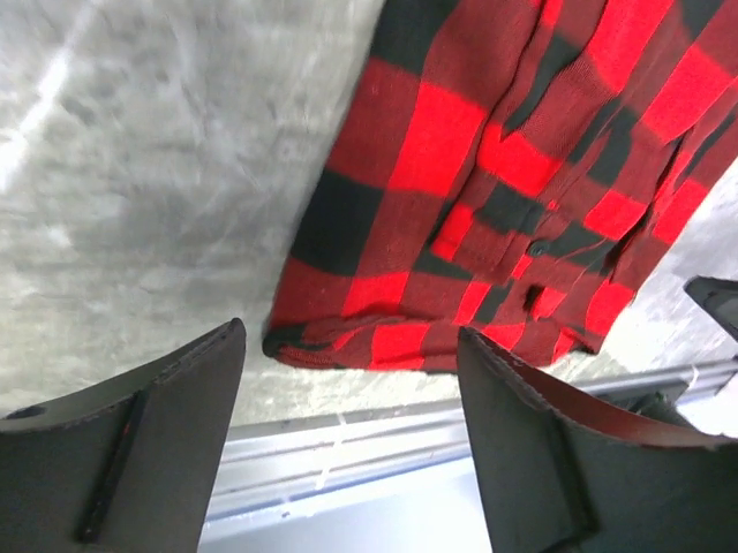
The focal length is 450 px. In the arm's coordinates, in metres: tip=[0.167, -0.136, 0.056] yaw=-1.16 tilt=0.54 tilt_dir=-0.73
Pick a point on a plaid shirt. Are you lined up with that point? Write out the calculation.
Plaid shirt: pixel (528, 149)
Where the gripper would land: (301, 263)
Offset right in the picture: about 0.099 m
Offset up in the picture: about 0.033 m
Picture right, in the arm's axes = (cos(yaw), sin(yaw)) = (cos(-1.16), sin(-1.16)) = (0.399, -0.917)
Picture up, in the arm's axes = (-sin(yaw), cos(yaw)) = (0.917, 0.399)
Move = offset right * picture right + offset up * picture up = 0.099 * (0.399, -0.917) + 0.033 * (0.917, 0.399) = (0.070, -0.078) m
Goal = tip + move = (0.167, -0.136) + (0.070, -0.078) = (0.237, -0.214) m
Distance to move = sqrt(0.070^2 + (-0.078)^2) = 0.105 m
Lined up (within 0.02 m)? 0.105 >= 0.02, so no
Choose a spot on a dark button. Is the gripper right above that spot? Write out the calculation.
Dark button: pixel (539, 248)
Where the gripper would land: (301, 263)
Offset right in the picture: about 0.117 m
Offset up in the picture: about -0.019 m (measured parallel to the ground, though from here the point appears above the landing spot)
Picture right, in the arm's axes = (cos(yaw), sin(yaw)) = (cos(-1.16), sin(-1.16)) = (0.399, -0.917)
Picture up, in the arm's axes = (-sin(yaw), cos(yaw)) = (0.917, 0.399)
Move = offset right * picture right + offset up * picture up = 0.117 * (0.399, -0.917) + (-0.019) * (0.917, 0.399) = (0.029, -0.115) m
Goal = tip + move = (0.167, -0.136) + (0.029, -0.115) = (0.196, -0.251) m
Distance to move = sqrt(0.029^2 + (-0.115)^2) = 0.119 m
Lined up (within 0.02 m)? 0.119 >= 0.02, so no
